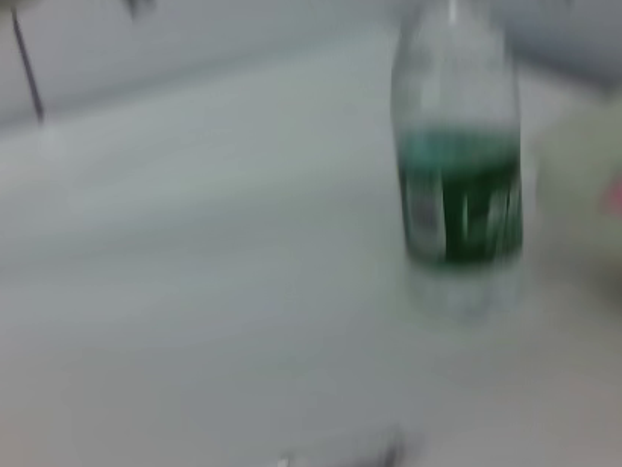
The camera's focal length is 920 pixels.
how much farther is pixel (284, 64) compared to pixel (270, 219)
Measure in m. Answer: 0.284 m.
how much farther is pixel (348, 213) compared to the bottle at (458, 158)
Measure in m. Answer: 0.164 m.
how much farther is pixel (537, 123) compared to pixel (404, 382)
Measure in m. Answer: 0.238 m.
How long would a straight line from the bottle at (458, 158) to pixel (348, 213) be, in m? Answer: 0.171 m.
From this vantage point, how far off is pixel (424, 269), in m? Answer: 0.450 m.
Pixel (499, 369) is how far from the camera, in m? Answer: 0.423 m.
